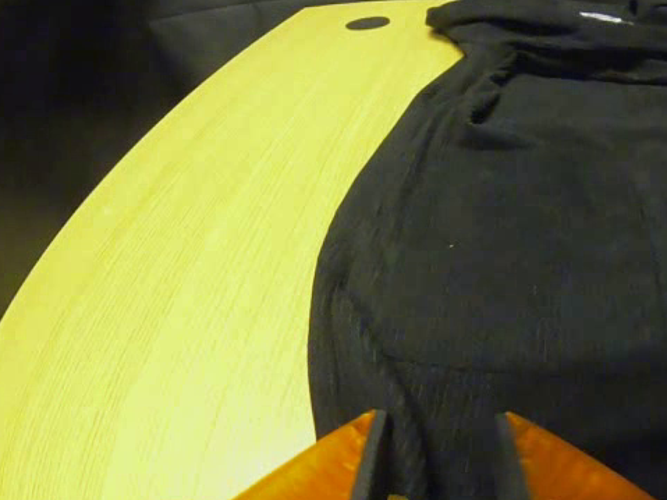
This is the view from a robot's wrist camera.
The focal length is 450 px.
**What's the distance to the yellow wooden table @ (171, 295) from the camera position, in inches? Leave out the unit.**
8

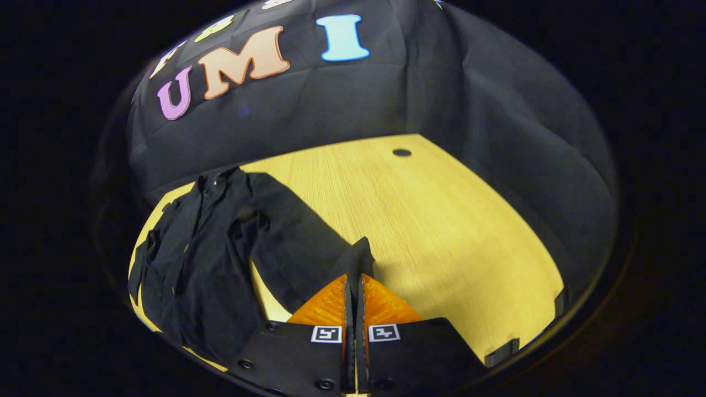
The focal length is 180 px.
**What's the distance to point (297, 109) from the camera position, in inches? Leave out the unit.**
20

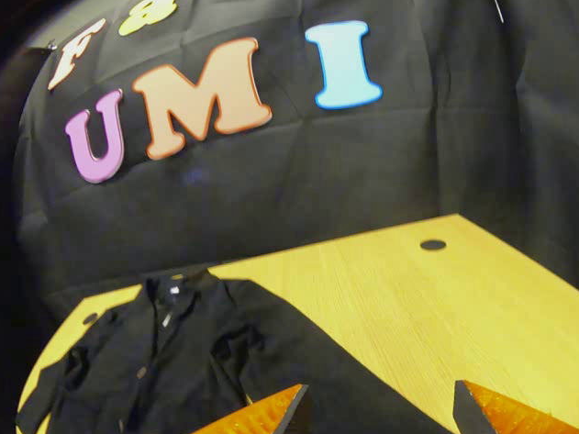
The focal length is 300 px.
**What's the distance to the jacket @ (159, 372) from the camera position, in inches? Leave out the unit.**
14

